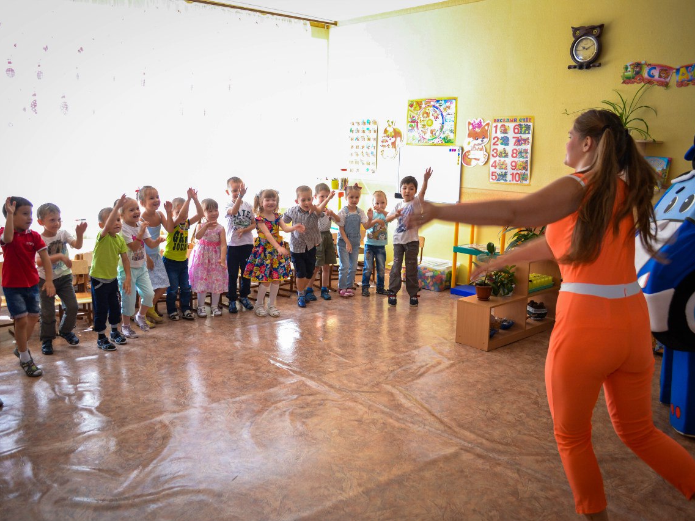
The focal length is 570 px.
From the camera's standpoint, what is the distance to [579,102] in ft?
19.0

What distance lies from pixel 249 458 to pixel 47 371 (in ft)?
6.29

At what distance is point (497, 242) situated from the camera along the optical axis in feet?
21.3

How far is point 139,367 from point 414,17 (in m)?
5.40

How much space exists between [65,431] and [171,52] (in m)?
4.62

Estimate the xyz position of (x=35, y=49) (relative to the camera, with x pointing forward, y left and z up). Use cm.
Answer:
(530, 294, 199)

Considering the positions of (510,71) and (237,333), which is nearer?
(237,333)

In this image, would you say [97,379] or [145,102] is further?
[145,102]

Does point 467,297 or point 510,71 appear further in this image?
point 510,71

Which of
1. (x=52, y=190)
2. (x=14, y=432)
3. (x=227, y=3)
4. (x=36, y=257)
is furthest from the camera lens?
(x=227, y=3)

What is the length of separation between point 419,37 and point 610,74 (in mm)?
2467

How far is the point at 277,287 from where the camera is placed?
221 inches

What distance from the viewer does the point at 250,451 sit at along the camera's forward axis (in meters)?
2.96

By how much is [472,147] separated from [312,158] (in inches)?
95.9

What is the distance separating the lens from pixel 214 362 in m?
4.21

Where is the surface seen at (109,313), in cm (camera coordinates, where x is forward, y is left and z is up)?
(459, 194, -43)

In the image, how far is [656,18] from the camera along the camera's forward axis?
17.1 ft

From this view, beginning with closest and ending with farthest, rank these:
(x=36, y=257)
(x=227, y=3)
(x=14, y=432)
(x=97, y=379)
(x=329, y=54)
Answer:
(x=14, y=432)
(x=97, y=379)
(x=36, y=257)
(x=227, y=3)
(x=329, y=54)

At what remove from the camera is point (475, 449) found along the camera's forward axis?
306 centimetres

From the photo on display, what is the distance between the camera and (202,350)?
14.6 ft

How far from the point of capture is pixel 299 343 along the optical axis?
4.69 m

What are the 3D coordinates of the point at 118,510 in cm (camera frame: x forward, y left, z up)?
(244, 99, -108)

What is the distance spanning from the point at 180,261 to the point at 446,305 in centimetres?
277
